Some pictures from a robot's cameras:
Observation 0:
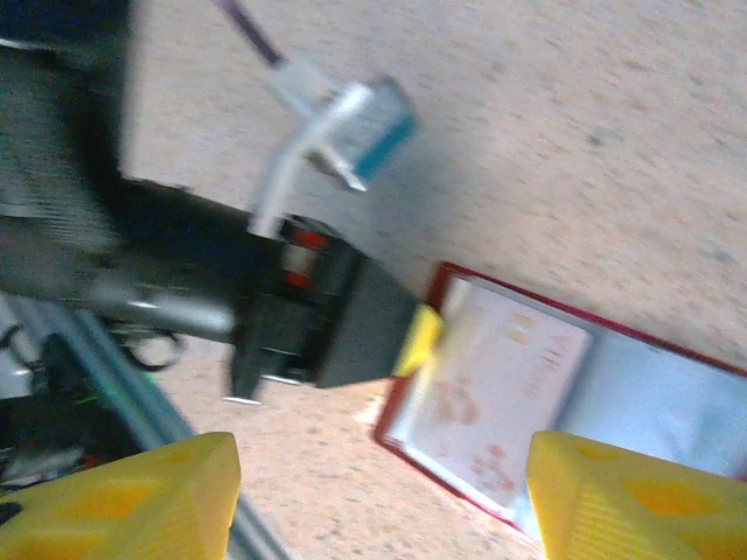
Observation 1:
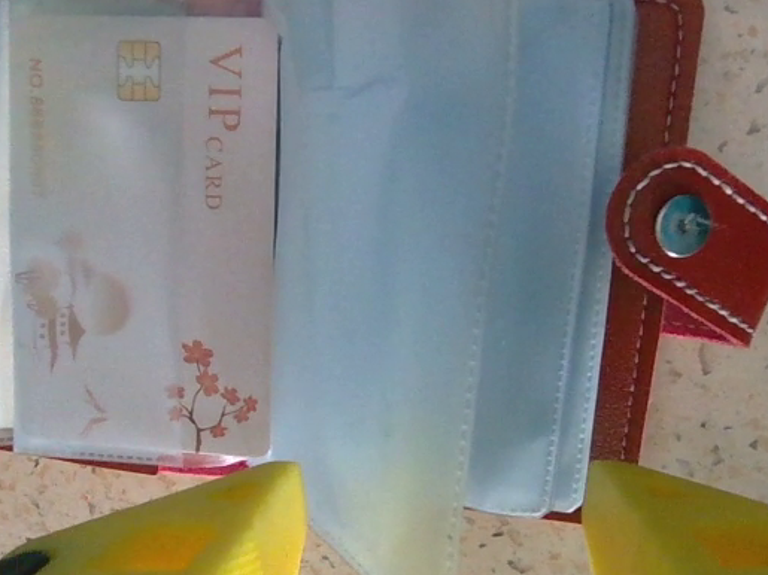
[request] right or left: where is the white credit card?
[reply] left
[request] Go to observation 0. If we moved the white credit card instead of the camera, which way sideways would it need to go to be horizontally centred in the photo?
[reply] left
